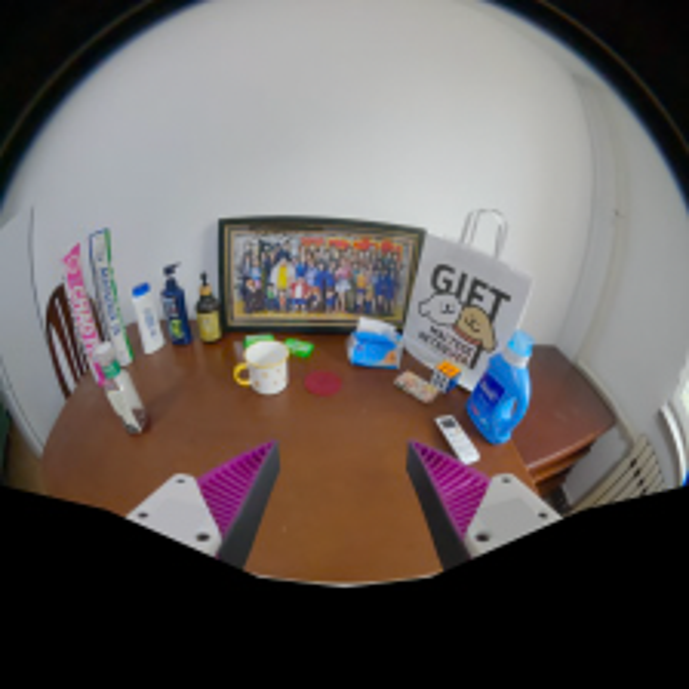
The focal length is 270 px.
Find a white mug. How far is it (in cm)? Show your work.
Pixel: (275, 376)
Edges: (261, 342), (261, 392)
Apparent span = 392 - 342 = 50 px
True span ≈ 11.3 cm
Distance from the camera = focal length × true span / apparent span = 270 × 11.3 / 50 = 61.0 cm
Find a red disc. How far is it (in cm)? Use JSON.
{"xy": [324, 382], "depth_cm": 63.3}
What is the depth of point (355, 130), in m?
0.595
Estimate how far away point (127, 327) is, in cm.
72.9
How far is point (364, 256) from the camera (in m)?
0.760
